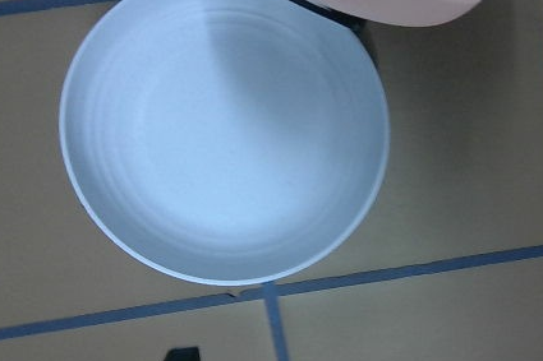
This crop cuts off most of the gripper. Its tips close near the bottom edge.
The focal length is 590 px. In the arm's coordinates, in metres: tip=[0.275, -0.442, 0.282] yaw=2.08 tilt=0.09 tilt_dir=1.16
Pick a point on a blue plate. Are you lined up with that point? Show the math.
Blue plate: pixel (224, 123)
Going straight down, the gripper lands at: (333, 158)
Gap right in the image ≈ -0.077 m
Gap up in the image ≈ 0.027 m
Image right, in the arm's axes = (cos(yaw), sin(yaw)) = (cos(2.08), sin(2.08)) = (-0.487, 0.873)
Image up, in the arm's axes = (-sin(yaw), cos(yaw)) = (-0.873, -0.487)
Move = gap right × image right + gap up × image up = -0.077 × (-0.487, 0.873) + 0.027 × (-0.873, -0.487) = (0.014, -0.080) m
New position = tip + move = (0.275, -0.442) + (0.014, -0.080) = (0.289, -0.522) m
Distance to move = √(0.014² + (-0.080)²) = 0.081 m
Lined up (within 0.02 m)? 0.081 ≥ 0.02, so no
